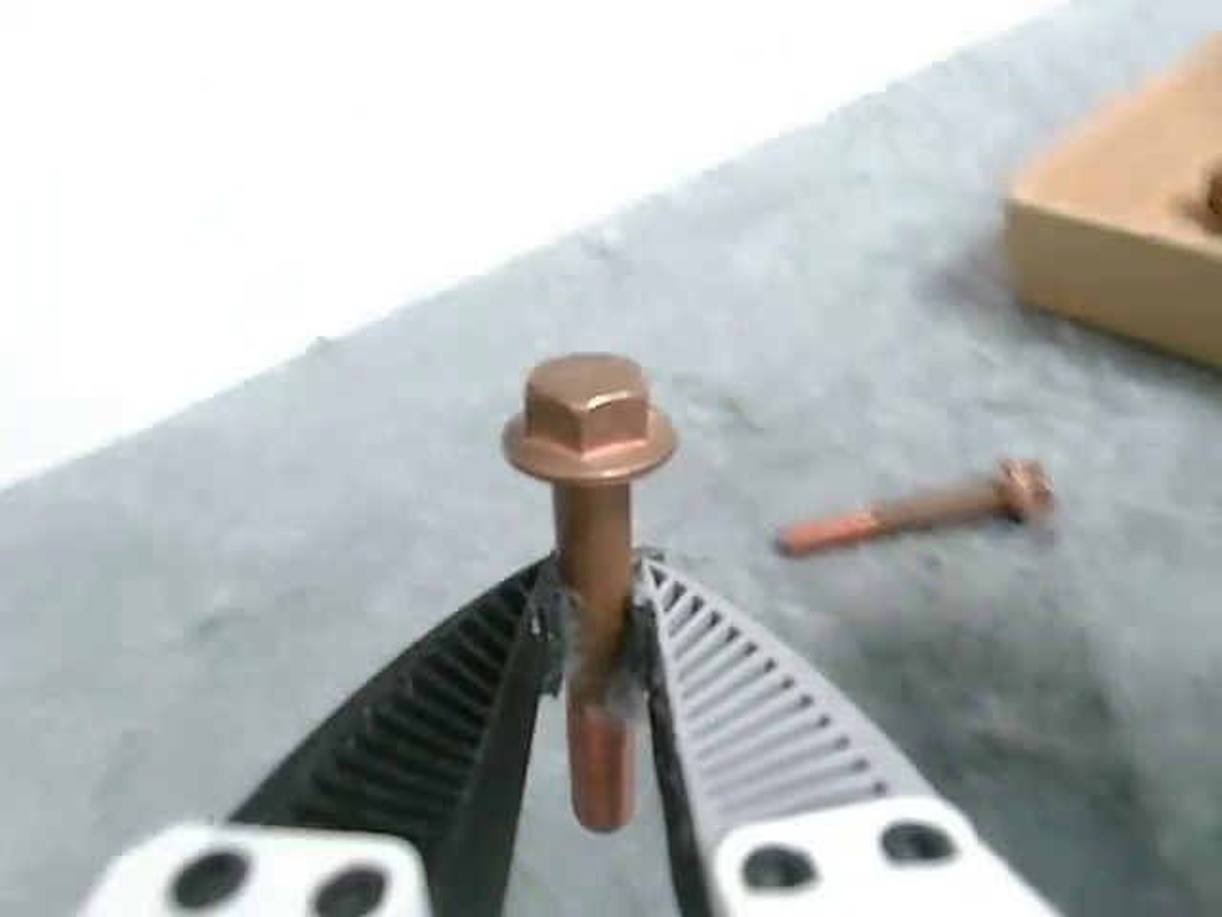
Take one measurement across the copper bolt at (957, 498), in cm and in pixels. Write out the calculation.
Real size ≈ 7.1 cm
Endpoints: (792, 524), (1049, 485)
Size in the image = √((1049 − 792)² + (524 − 485)²) = 260 px
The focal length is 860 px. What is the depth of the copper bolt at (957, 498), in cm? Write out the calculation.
Distance from the camera = focal length × real size ÷ size in the image = 860 × 7.1 ÷ 260 = 23.5 cm
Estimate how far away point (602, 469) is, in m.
0.10
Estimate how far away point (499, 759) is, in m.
0.10
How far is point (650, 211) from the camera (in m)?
0.45
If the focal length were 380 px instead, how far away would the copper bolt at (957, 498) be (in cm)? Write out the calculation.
Distance from the camera = focal length × real size ÷ size in the image = 380 × 7.1 ÷ 260 = 10.4 cm
